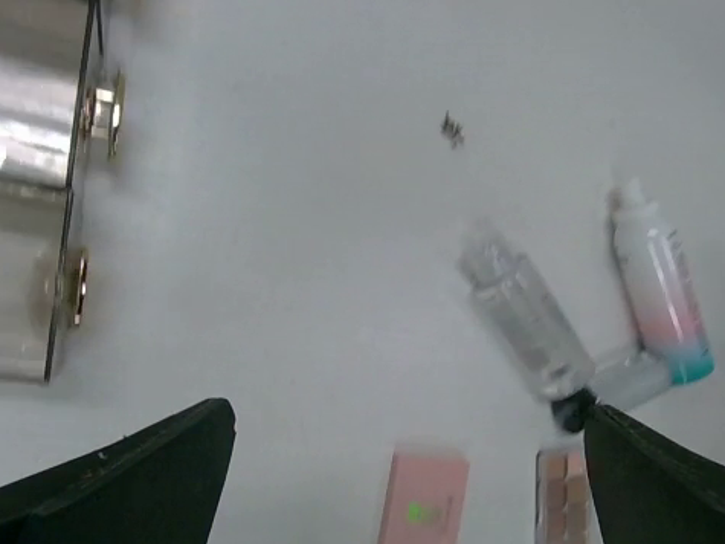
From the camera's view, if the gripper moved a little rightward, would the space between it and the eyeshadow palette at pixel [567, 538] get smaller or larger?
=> smaller
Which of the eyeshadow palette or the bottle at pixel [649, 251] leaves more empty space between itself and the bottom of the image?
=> the bottle
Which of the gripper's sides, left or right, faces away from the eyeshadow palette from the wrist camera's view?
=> left
